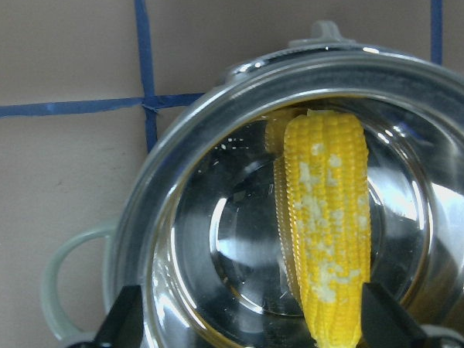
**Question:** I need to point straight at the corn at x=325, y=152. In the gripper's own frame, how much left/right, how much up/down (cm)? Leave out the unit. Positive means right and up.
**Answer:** (5.1, 5.8)

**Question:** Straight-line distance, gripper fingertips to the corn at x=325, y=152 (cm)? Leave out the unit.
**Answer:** 9.8

